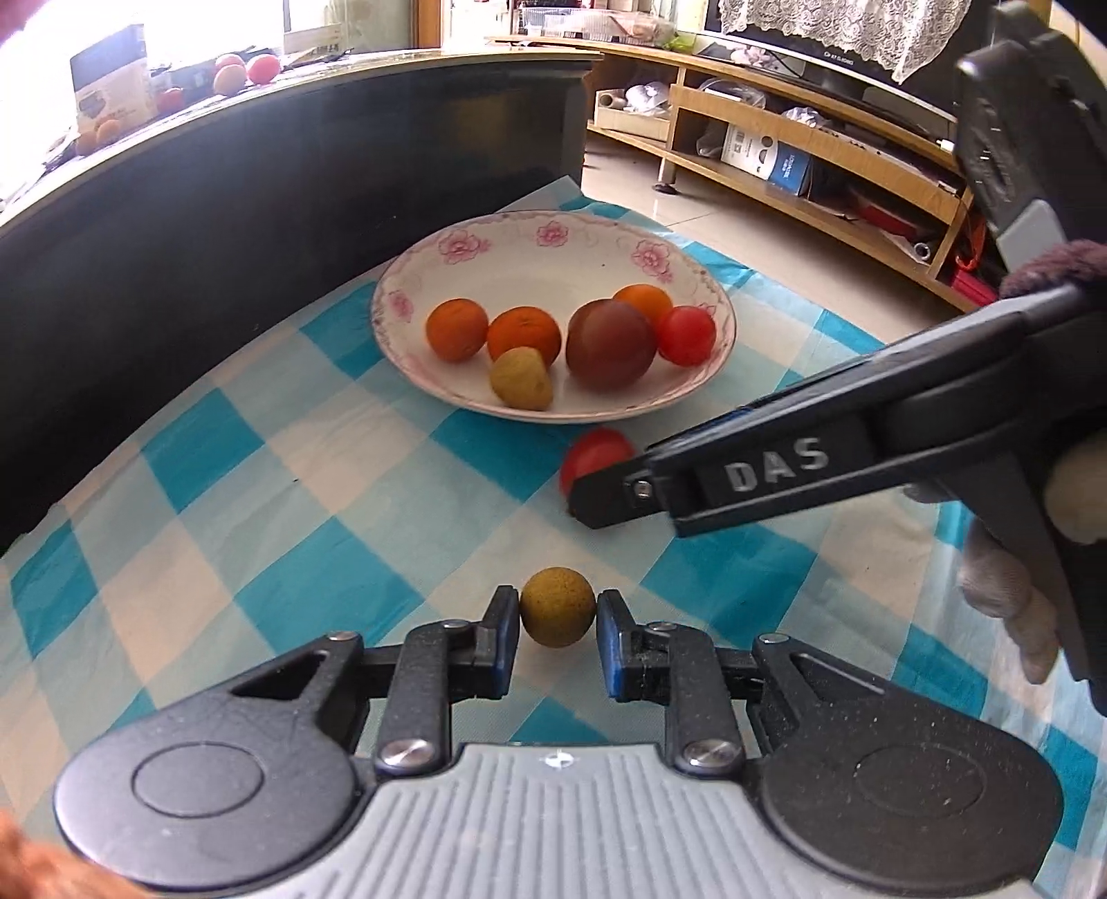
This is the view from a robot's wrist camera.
Query: To grasp the dark plum, what opening width is needed? Roughly is fine. Spell it out.
Result: four centimetres
Query: checking depth order, the white flowered bowl or the dark plum nearer the camera?
Result: the dark plum
Query: Which is more close to camera, the wooden TV shelf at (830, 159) or the small brown round fruit?
Result: the small brown round fruit
